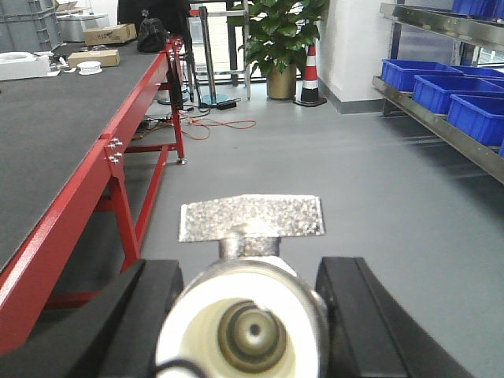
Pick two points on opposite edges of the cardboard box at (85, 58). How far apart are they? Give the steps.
Actual size ≈ 25.1 cm
Edges: (68, 59), (119, 58)
Size in pixels = sqrt((119 - 68)^2 + (59 - 58)^2) = 51 px
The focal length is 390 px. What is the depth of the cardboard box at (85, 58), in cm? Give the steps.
Depth = focal length * actual size / size in pixels = 390 * 25.1 / 51 = 191.9 cm
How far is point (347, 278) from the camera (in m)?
0.102
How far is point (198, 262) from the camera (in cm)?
172.6
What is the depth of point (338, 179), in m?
2.310
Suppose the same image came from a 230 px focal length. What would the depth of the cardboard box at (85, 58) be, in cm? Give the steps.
Depth = focal length * actual size / size in pixels = 230 * 25.1 / 51 = 113.2 cm
